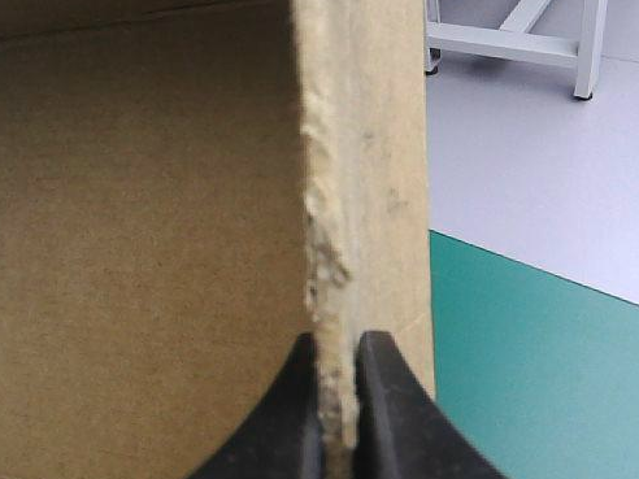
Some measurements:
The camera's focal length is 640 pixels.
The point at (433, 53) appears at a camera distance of 109 inches.
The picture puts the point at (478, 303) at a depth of 27 inches.
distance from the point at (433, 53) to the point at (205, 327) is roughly 108 inches
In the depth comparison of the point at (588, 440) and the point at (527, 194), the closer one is the point at (588, 440).
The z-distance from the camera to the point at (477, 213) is 83 inches.
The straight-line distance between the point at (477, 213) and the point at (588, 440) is 63 inches.
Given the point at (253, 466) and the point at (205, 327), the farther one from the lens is the point at (205, 327).
